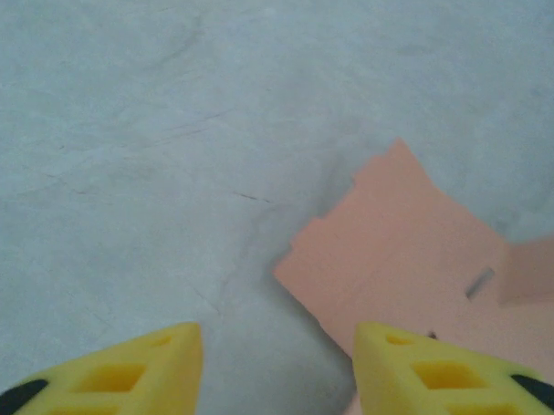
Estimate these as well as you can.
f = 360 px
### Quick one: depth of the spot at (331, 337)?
I'd say 7.2 inches.

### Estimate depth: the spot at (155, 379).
It's roughly 2.5 inches from the lens.

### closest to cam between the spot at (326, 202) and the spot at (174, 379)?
It looks like the spot at (174, 379) is nearer.

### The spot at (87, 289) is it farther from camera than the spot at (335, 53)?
no

